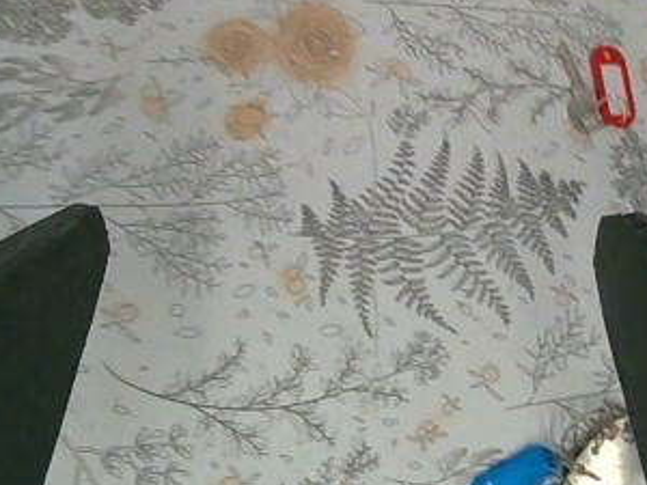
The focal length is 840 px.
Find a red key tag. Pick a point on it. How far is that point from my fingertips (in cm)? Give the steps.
Where the fingertips would meet: at (346, 231), depth ≈ 14.9 cm
Red key tag: at (613, 91), depth ≈ 47.2 cm
Forward = object depth - fingertip depth = 47.2 - 14.9 = 32.3 cm
Right of the fingertips ≈ 14.2 cm
Down from the fingertips ≈ -3.8 cm
Total distance = √(forward² + right² + down²) = √(32.3² + 14.2² + (-3.8)²) = 35.5 cm
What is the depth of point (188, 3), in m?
0.42
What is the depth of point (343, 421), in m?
0.39
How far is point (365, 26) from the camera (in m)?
0.45
